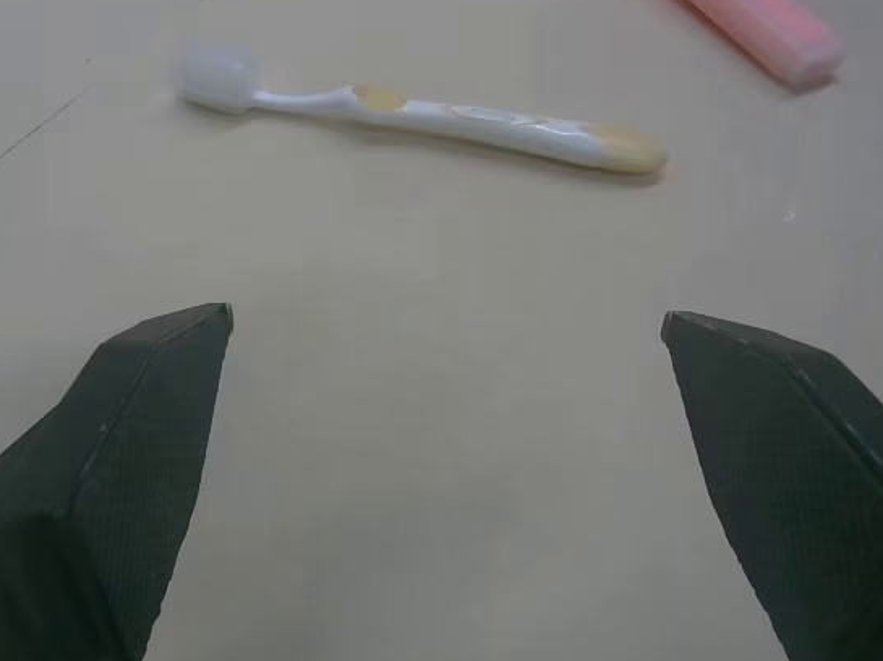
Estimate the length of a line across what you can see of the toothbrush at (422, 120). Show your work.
Actual span ≈ 18.7 cm
Opposite edges: (179, 71), (660, 168)
Span in the image = √((660 - 179)² + (168 - 71)²) = 491 px
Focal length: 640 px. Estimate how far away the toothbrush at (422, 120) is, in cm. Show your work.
Depth = focal length × actual span / span in the image = 640 × 18.7 / 491 = 24.4 cm
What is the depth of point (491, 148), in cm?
24.1
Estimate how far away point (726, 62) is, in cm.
26.2
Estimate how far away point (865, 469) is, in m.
0.060
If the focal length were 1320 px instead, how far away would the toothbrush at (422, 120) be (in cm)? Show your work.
Depth = focal length × actual span / span in the image = 1320 × 18.7 / 491 = 50.3 cm
